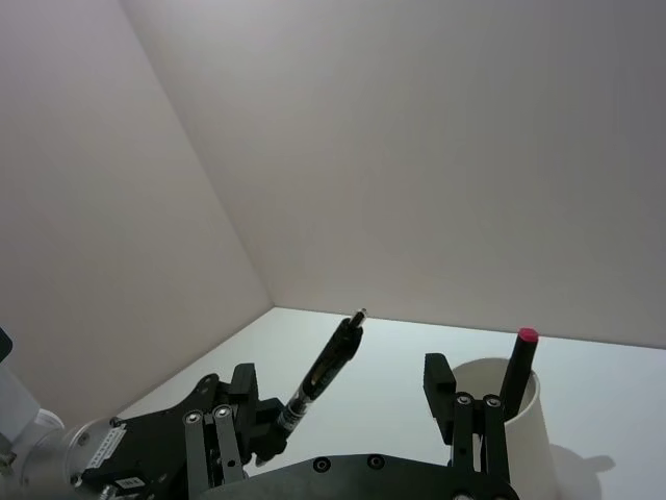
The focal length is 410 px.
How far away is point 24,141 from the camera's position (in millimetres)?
670

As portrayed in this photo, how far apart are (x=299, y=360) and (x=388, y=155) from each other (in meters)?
0.383

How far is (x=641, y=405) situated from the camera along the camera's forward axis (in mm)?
373

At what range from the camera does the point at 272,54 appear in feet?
1.953

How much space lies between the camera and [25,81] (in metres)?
0.668

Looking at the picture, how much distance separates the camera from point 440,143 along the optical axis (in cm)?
48.3

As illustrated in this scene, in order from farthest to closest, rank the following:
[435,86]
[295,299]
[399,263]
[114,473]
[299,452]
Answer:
[295,299] → [399,263] → [299,452] → [435,86] → [114,473]

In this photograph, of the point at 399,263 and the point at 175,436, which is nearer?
the point at 175,436

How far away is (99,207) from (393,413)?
24.56 inches

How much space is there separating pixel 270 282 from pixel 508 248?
599mm

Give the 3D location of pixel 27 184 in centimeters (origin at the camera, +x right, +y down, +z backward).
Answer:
(-50.4, -10.9, -67.3)

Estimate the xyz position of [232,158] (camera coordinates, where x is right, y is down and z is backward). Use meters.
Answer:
(-0.196, -0.181, -0.811)

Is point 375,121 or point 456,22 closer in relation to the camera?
point 456,22

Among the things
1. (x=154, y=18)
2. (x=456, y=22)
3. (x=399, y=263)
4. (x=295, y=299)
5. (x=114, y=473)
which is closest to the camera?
(x=114, y=473)

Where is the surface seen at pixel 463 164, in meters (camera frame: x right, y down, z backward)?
(0.153, -0.100, -0.475)

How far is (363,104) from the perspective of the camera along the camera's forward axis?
20.98 inches

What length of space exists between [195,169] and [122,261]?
240 millimetres

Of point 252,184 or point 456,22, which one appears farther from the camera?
point 252,184

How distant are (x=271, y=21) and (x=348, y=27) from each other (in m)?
0.136

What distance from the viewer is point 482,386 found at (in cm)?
36.3

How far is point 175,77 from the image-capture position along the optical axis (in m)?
0.808

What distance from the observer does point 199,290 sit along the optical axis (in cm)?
88.2

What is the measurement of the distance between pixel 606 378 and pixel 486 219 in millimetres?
207
